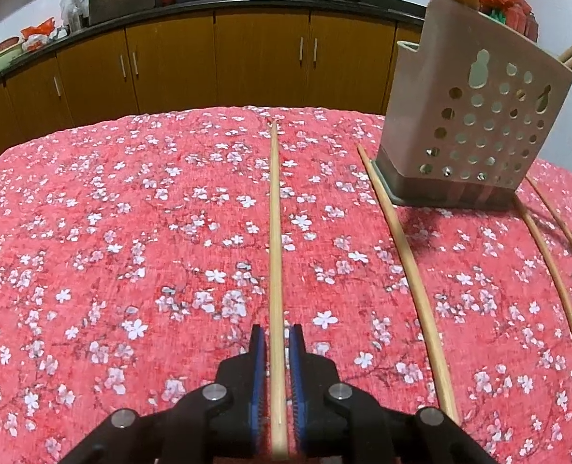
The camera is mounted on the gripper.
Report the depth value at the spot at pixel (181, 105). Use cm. 123 centimeters
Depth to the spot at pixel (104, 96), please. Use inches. 44 inches
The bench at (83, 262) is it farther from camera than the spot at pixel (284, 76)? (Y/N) N
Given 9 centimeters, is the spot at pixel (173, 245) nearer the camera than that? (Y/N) N
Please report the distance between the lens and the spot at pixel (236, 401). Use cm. 7 centimeters
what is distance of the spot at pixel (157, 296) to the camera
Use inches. 6 inches
